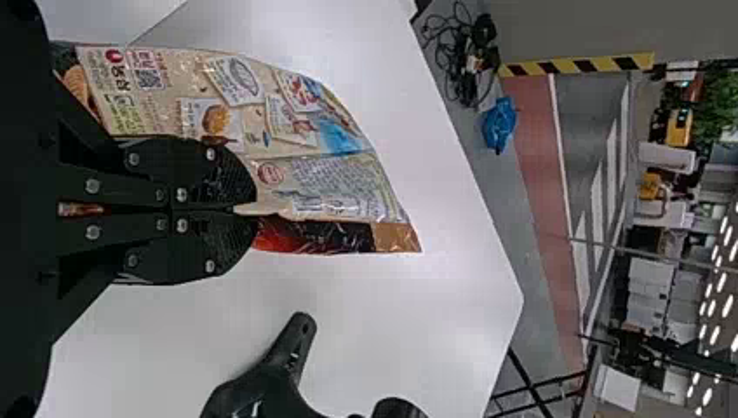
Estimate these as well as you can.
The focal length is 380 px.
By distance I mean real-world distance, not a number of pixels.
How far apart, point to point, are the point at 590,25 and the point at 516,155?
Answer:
3.6 ft
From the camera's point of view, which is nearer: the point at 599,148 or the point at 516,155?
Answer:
The point at 516,155
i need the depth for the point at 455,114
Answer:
6.7 ft
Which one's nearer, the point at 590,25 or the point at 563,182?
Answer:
The point at 590,25
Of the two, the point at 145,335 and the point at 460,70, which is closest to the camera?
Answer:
The point at 145,335
